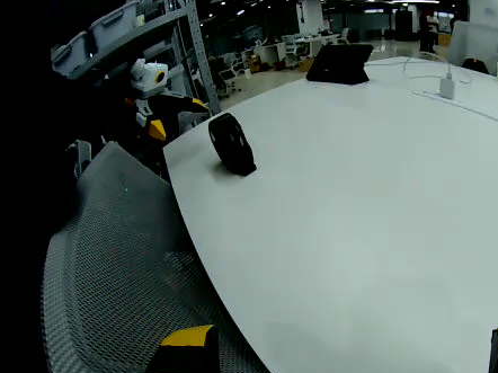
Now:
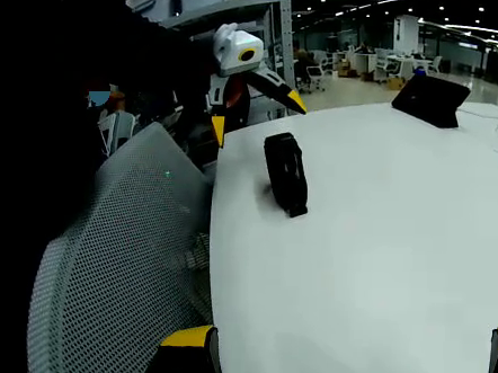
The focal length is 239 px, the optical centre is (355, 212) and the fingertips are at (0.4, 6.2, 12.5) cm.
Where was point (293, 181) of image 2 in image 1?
[239, 149]
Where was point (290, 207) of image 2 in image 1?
[240, 171]
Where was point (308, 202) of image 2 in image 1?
[255, 162]
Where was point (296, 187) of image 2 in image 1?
[243, 153]
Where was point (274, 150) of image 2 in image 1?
[218, 127]
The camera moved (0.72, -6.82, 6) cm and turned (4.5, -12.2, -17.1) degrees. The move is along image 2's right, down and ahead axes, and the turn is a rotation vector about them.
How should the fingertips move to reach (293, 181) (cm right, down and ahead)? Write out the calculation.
Same point in image 1: (239, 149)
Lens distortion: too large to triangulate
Estimated depth ≈ 29.1 cm
Right of the camera ≈ -7.7 cm
Down from the camera ≈ -3.8 cm
From the fingertips = (right, down, depth) - fingertips = (-7.7, -3.8, 29.1) - (0.4, 6.2, 12.5) = (-8.1, -10.0, 16.6) cm
Between the fingers? no
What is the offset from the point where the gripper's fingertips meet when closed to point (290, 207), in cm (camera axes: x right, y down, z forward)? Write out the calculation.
Same point in image 1: (240, 171)
Lens distortion: too large to triangulate
Estimated depth ≈ 29.4 cm
Right of the camera ≈ -8.2 cm
Down from the camera ≈ -0.6 cm
From the fingertips = (right, down, depth) - fingertips = (-8.2, -0.6, 29.4) - (0.4, 6.2, 12.5) = (-8.6, -6.8, 16.9) cm
Between the fingers? no
